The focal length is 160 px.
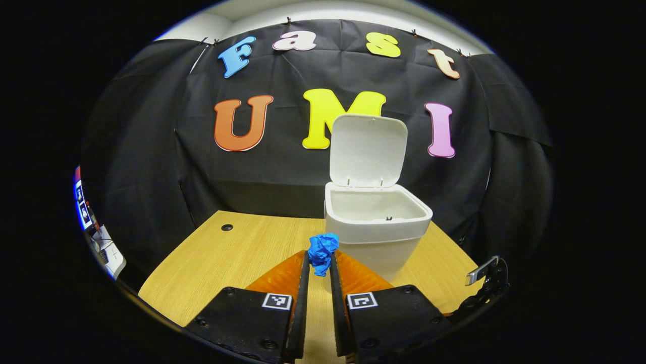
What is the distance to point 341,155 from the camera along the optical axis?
1.403ft

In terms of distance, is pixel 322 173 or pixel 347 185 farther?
pixel 322 173

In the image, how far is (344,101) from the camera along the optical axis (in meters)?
0.68

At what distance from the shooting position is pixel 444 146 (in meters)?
0.69

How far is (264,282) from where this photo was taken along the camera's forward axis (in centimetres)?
8.0

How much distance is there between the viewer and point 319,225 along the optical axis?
0.79m

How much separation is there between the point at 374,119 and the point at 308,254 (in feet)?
1.19

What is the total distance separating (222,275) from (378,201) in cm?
58.6

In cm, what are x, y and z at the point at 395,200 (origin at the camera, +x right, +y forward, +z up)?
(21.2, 43.8, -5.4)

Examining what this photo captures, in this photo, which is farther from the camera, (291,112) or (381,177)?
(291,112)

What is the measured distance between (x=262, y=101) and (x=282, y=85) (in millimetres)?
135

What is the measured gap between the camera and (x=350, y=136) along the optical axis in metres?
0.40

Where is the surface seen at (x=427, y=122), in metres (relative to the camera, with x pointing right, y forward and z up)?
(0.545, 0.659, 0.370)

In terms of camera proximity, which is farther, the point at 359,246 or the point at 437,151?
the point at 437,151

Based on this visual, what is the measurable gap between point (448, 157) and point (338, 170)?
28.93 inches

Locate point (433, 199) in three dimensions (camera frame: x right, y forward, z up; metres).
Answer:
(0.648, 0.784, -0.101)

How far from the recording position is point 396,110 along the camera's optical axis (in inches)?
26.78

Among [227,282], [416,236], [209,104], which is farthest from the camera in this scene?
[209,104]

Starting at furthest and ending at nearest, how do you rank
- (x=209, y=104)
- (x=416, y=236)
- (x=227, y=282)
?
1. (x=209, y=104)
2. (x=227, y=282)
3. (x=416, y=236)

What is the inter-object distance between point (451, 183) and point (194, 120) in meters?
1.55

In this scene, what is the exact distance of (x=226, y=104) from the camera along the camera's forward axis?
0.64 meters

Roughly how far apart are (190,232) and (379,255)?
1046 mm

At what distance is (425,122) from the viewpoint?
66.1 centimetres
